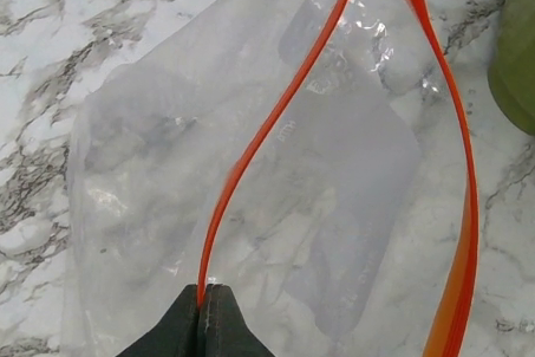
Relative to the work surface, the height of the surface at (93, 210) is 0 millimetres.
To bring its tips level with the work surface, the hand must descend 197 millimetres.
